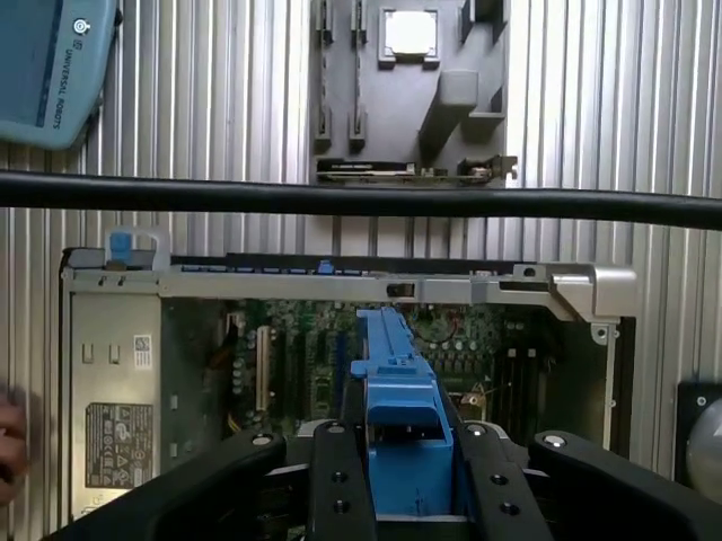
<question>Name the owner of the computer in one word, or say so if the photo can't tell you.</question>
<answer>Unknown</answer>
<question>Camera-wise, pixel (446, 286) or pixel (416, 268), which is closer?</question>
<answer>Pixel (446, 286)</answer>
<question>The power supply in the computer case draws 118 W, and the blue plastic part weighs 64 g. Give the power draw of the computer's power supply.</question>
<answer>118 W</answer>
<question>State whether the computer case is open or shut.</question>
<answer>Open</answer>
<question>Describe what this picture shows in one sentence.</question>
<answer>A robot gripper holds a blue plastic part over an open desktop computer case on a ribbed metal surface, with a black cable stretched across the view and a person's fingers at the left edge.</answer>
